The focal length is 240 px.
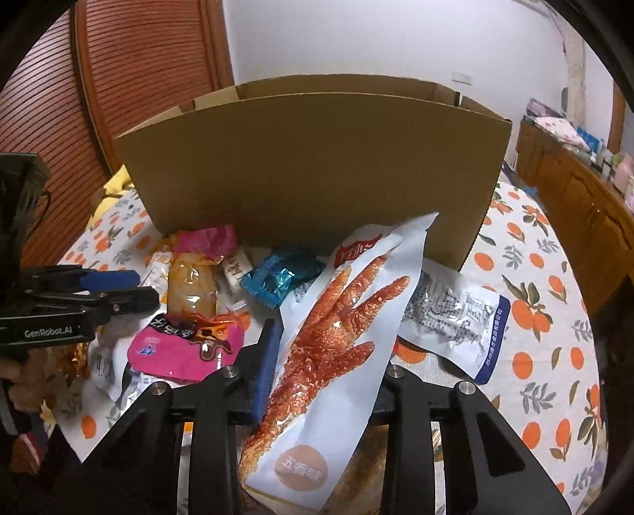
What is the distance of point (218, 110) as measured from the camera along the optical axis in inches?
4.54

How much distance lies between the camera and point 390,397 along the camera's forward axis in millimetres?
69

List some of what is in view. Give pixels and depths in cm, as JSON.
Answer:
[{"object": "blue foil pack", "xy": [277, 277], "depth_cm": 15.0}, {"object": "white printed pack", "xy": [456, 317], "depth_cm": 12.5}, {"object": "white chicken-feet pack", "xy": [337, 341], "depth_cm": 9.2}, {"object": "pink pack", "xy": [186, 349], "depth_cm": 11.7}]

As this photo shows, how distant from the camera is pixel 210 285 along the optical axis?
0.150m

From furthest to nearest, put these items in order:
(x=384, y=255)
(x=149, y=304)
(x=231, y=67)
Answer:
1. (x=231, y=67)
2. (x=149, y=304)
3. (x=384, y=255)

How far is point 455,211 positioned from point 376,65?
6.411 feet

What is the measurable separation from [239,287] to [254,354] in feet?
0.254

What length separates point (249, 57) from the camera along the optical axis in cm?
148.3

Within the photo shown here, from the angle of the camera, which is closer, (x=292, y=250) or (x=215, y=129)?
(x=215, y=129)

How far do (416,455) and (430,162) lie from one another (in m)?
0.125

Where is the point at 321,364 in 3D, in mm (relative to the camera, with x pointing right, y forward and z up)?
(4, 87, -39)

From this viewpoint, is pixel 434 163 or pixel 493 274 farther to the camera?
pixel 493 274

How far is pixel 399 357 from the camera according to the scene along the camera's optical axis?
129mm

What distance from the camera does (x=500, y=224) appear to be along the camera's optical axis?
20.3 centimetres

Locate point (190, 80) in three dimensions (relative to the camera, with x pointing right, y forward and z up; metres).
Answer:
(-0.547, 0.779, 0.832)

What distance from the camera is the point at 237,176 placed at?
15.2 centimetres

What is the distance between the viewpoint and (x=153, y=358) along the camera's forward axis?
0.110 metres
